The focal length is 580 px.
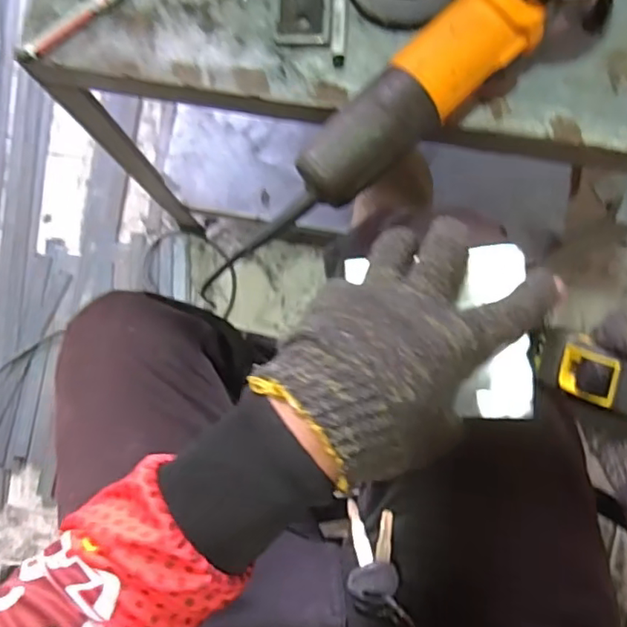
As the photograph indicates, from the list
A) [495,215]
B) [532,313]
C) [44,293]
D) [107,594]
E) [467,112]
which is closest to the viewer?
[107,594]

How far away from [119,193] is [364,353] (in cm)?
84.3

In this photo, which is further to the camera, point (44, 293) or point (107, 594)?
point (44, 293)

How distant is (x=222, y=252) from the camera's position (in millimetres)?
1013

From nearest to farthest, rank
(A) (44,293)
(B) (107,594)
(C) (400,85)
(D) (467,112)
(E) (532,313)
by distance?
(B) (107,594), (E) (532,313), (C) (400,85), (D) (467,112), (A) (44,293)

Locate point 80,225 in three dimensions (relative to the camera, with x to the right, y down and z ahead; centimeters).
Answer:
(-40.7, -15.8, 102.2)

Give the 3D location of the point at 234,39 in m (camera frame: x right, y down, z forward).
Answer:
(-0.066, -0.233, 0.481)

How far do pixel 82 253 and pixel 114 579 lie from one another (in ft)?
2.739

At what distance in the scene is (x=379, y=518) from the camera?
0.418 metres

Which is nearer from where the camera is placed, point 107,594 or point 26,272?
point 107,594

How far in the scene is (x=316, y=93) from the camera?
47.1 centimetres

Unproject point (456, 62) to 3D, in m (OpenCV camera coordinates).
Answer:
(0.103, -0.181, 0.405)

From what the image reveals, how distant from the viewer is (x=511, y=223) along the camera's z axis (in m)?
0.861

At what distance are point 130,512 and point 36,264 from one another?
0.855 m

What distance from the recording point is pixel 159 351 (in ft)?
1.619

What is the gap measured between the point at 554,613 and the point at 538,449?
0.101 m

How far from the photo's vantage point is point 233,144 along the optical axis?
2.890 ft

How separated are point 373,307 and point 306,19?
0.946ft

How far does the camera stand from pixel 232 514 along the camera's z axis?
0.269 metres

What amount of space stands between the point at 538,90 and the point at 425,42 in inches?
4.70

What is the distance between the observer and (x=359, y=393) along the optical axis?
0.906ft

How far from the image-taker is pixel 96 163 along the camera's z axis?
3.374ft

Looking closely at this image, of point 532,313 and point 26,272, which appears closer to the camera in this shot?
point 532,313
